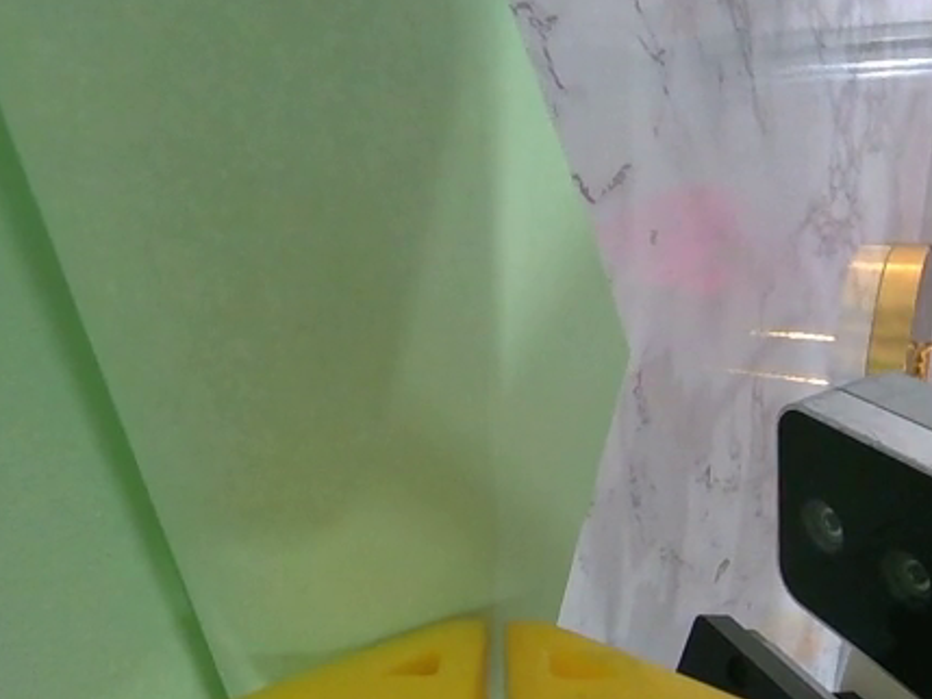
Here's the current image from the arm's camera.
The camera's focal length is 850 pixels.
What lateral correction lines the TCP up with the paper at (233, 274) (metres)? 0.025 m to the left or so.
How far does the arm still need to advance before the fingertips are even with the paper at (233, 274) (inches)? Approx. 0.3 in.
